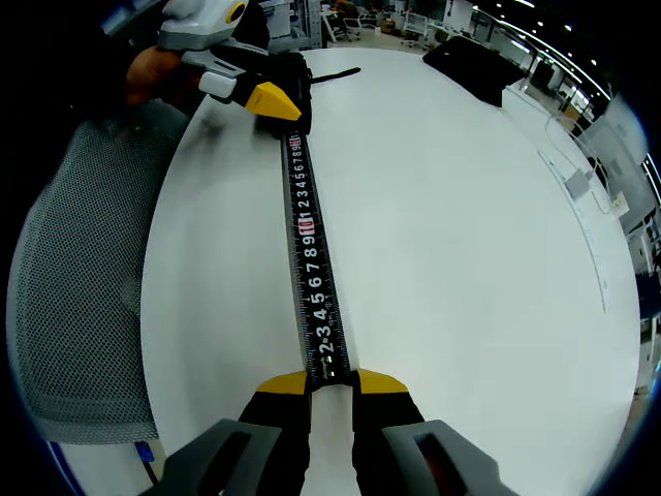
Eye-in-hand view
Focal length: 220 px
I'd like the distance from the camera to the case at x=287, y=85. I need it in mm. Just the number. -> 152
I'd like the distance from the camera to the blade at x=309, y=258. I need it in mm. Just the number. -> 132
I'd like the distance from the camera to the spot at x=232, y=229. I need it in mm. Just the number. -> 163
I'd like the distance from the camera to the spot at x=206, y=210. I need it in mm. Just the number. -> 171
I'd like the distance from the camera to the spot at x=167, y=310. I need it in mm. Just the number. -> 140
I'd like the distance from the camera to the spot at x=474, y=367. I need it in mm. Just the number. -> 123
